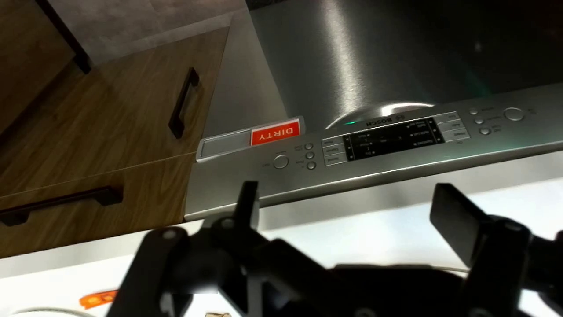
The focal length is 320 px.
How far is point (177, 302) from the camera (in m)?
0.093
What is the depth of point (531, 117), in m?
0.395
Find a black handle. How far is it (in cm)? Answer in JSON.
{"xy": [14, 216], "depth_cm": 54.7}
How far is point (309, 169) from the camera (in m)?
0.427
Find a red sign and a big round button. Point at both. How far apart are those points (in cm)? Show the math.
Red sign: at (284, 130), depth ≈ 50.1 cm
Big round button: at (280, 161), depth ≈ 45.0 cm
Difference in the image plane ≈ 4.8 cm
Depth difference = 50.1 − 45.0 = 5.1 cm
Total distance = √(difference in the image plane² + depth difference²) = √(4.8² + 5.1²) = 7.0 cm
